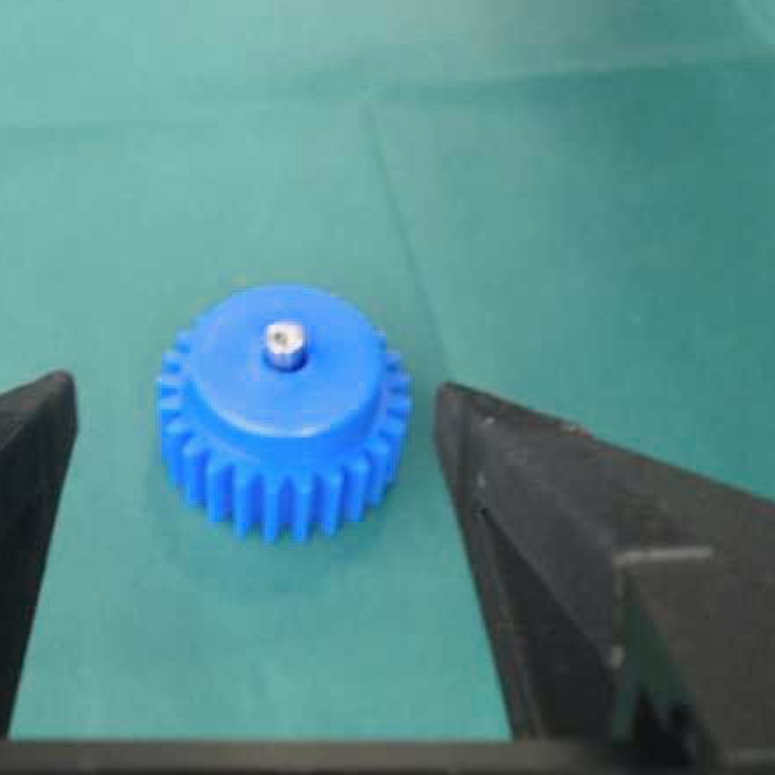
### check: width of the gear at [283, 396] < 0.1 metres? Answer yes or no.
Yes

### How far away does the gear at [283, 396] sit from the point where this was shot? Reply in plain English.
The distance between the lens and the gear at [283, 396] is 33.8 centimetres.

